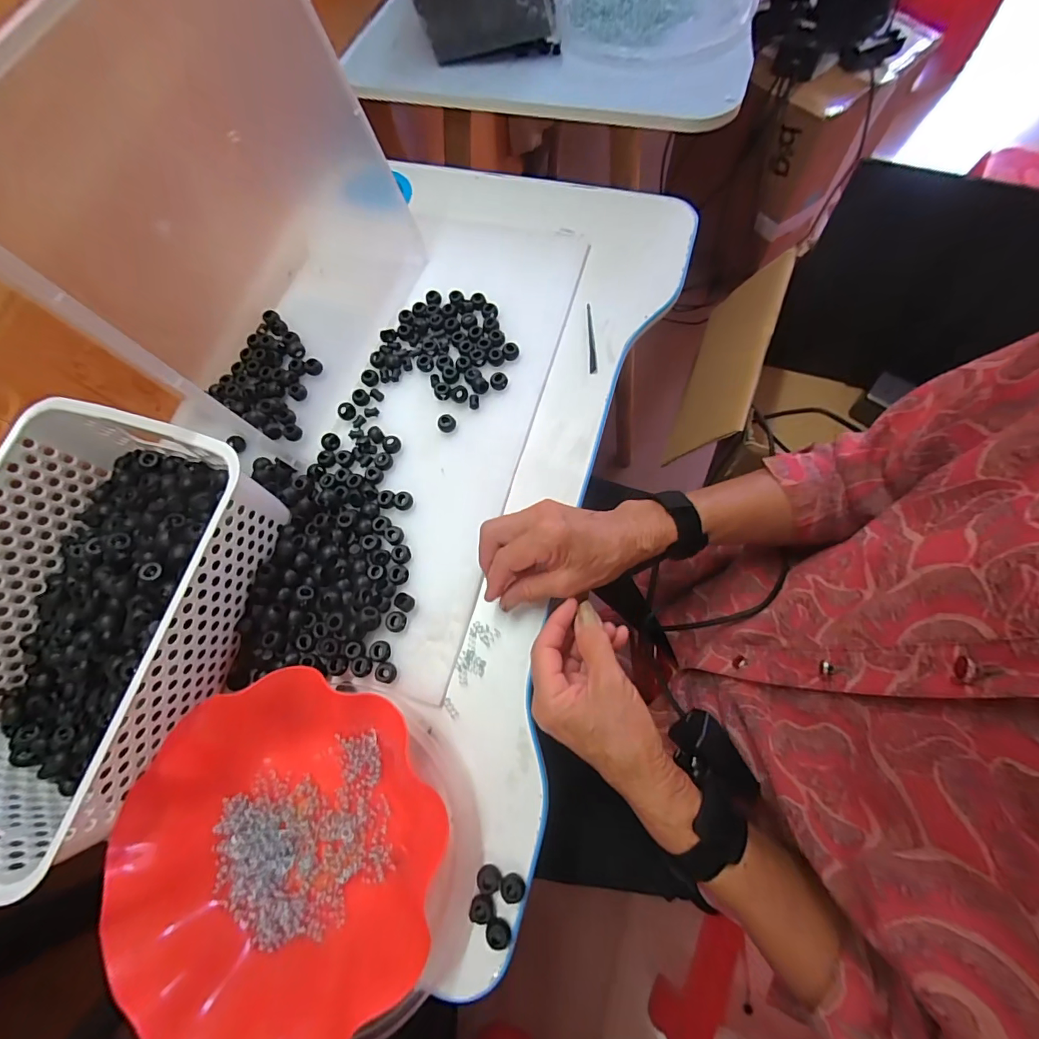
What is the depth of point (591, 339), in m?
0.498
